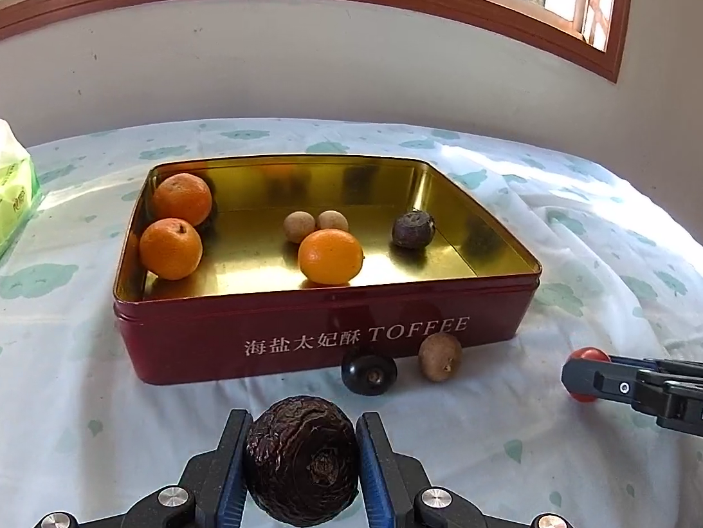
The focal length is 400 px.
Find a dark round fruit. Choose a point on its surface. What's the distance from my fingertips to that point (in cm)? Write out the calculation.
Where the fingertips would meet: pixel (302, 422), depth ≈ 13.1 cm
Dark round fruit: pixel (413, 230), depth ≈ 28.5 cm
Forward = object depth − fingertip depth = 28.5 − 13.1 = 15.4 cm
Right of the fingertips ≈ 8.4 cm
Down from the fingertips ≈ -10.2 cm
Straight-line distance = √(forward² + right² + down²) = √(15.4² + 8.4² + (-10.2)²) = 20.3 cm
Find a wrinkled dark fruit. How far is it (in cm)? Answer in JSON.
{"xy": [302, 447], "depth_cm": 9.8}
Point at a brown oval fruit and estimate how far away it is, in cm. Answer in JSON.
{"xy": [438, 351], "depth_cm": 19.1}
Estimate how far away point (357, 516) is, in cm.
14.5
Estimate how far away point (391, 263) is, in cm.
28.0
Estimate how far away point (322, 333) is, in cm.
18.7
